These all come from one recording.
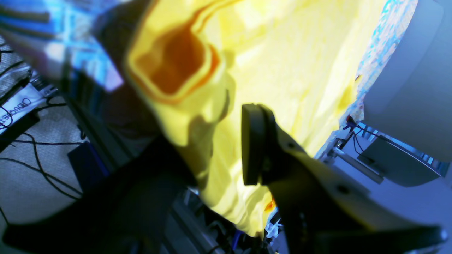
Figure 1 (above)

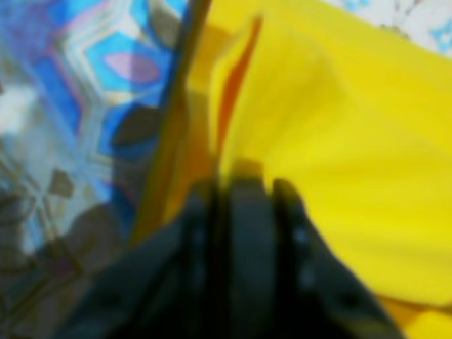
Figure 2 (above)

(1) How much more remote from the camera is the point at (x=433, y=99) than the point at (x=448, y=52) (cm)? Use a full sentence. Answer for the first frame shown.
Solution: Measured from the camera, the point at (x=433, y=99) sits behind the point at (x=448, y=52) by 14.5 cm.
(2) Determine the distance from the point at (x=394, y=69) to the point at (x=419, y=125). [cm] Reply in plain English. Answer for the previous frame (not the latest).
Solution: Straight-line distance, the point at (x=394, y=69) to the point at (x=419, y=125): 33.4 cm.
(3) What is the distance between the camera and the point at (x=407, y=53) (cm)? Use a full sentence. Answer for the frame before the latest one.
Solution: The point at (x=407, y=53) appears at a camera distance of 78.1 cm.
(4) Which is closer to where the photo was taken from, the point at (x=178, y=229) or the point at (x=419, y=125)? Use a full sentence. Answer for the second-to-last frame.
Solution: Comparing the point at (x=178, y=229) and the point at (x=419, y=125), the smaller distance from the camera belongs to the point at (x=178, y=229).
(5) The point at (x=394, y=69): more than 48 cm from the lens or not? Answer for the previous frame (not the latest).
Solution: Yes
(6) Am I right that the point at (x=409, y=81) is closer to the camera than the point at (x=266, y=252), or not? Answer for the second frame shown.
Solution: No
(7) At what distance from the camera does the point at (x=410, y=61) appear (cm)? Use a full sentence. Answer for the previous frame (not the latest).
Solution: The point at (x=410, y=61) has a depth from the camera of 79.5 cm.
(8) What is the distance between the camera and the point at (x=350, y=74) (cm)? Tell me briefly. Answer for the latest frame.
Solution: The depth at the point at (x=350, y=74) is 17.1 cm.
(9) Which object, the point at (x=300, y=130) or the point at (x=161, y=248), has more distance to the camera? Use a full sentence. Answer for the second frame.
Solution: Of the point at (x=300, y=130) and the point at (x=161, y=248), the one sitting further away is the point at (x=300, y=130).
